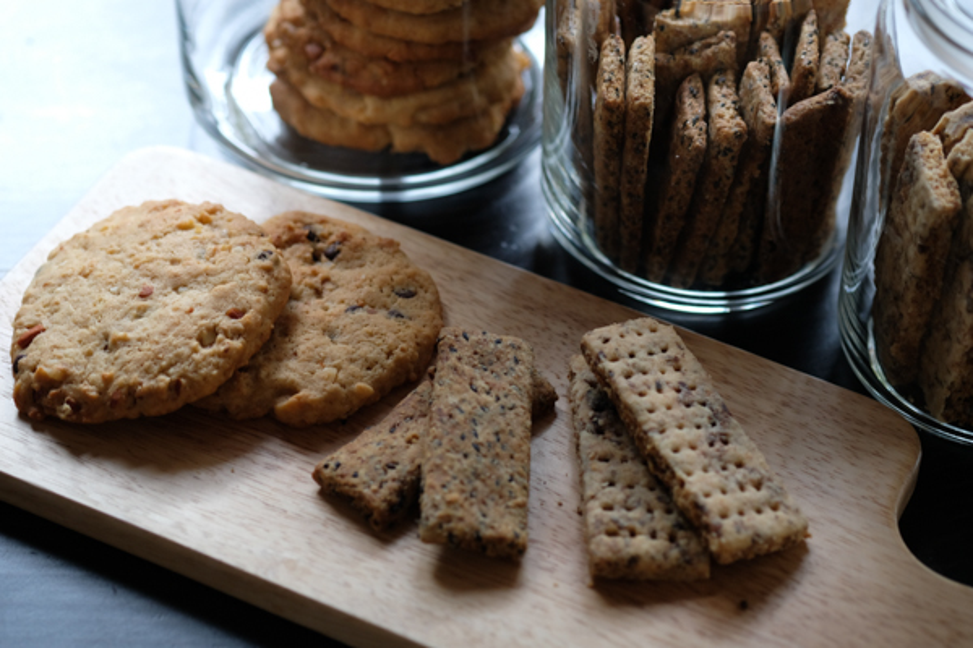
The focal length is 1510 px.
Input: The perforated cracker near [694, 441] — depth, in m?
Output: That's 0.348 meters.
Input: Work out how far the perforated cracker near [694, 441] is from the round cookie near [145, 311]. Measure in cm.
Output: Around 14.0 centimeters, point to point.
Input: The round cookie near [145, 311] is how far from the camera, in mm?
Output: The round cookie near [145, 311] sits about 377 millimeters away.
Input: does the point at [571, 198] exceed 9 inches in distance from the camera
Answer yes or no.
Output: Yes.
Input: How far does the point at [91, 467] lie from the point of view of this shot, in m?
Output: Around 0.363 meters.
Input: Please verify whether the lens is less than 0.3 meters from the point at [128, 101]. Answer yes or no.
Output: No.
